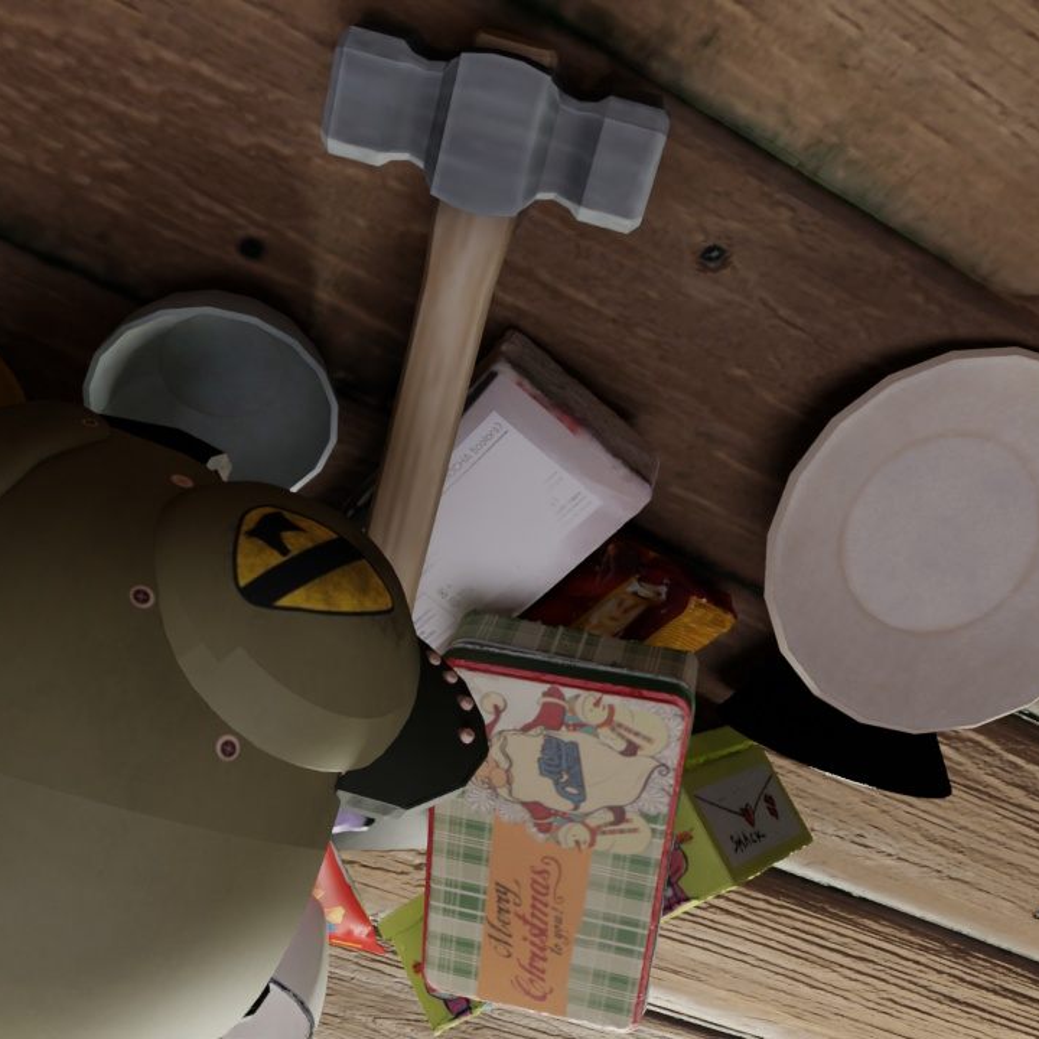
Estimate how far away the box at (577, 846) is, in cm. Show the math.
Edges: (577, 630), (513, 1007)
Actual size ≈ 17.9 cm
Apparent size = √((577 − 513)² + (1007 − 630)²) = 382 px
Focal length ≈ 1320 px
Distance from the camera = focal length × actual size / apparent size = 1320 × 17.9 / 382 = 61.9 cm
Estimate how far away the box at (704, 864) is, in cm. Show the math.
Edges: (411, 987), (778, 776)
Actual size ≈ 23.9 cm
Apparent size = √((778 − 411)² + (987 − 776)²) = 423 px
Distance from the camera = focal length × actual size / apparent size = 1320 × 23.9 / 423 = 74.6 cm
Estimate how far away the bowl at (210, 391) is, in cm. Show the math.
Edges: (105, 339), (332, 452)
Actual size ≈ 10.9 cm
Apparent size = √((332 − 105)² + (452 − 339)²) = 254 px
Distance from the camera = focal length × actual size / apparent size = 1320 × 10.9 / 254 = 56.6 cm
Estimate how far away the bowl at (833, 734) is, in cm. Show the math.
Edges: (740, 684), (950, 794)
Actual size ≈ 12.3 cm
Apparent size = √((950 − 740)² + (794 − 684)²) = 237 px
Distance from the camera = focal length × actual size / apparent size = 1320 × 12.3 / 237 = 68.5 cm
